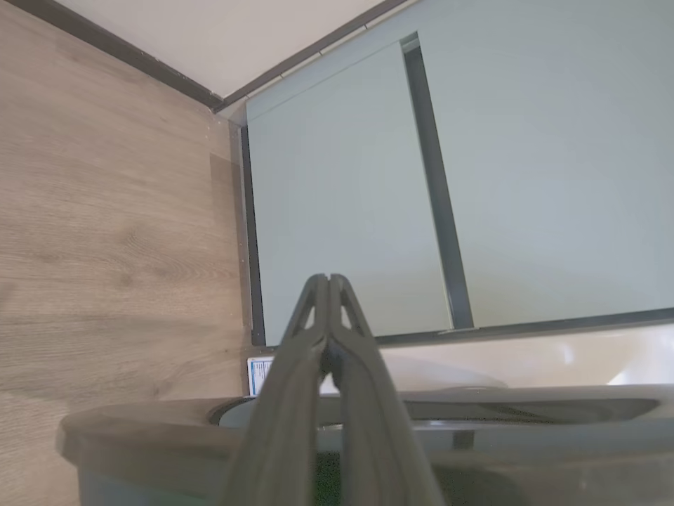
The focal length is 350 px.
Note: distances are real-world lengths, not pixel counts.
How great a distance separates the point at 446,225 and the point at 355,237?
15.3 cm

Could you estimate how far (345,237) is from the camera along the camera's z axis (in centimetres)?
59.8

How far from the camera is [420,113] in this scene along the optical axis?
1.802 feet

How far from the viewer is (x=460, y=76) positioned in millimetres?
520

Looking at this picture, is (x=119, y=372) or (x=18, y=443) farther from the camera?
(x=119, y=372)

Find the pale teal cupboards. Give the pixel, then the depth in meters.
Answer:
[592,176], 0.422 meters

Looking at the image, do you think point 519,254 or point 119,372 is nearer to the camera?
point 519,254

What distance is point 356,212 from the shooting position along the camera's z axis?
592 millimetres

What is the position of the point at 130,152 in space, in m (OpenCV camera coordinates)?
(-0.388, -0.188, 0.635)

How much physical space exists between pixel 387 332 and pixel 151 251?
45.5 cm

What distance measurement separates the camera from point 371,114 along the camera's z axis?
597 mm

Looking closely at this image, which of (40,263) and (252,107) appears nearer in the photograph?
(40,263)

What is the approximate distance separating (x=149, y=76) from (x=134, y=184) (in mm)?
249

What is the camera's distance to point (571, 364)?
0.412 m

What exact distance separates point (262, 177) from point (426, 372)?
48.4 centimetres

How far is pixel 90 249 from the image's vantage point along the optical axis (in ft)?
1.794

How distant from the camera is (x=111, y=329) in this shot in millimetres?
553

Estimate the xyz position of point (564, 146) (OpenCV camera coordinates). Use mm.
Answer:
(298, -140, 440)
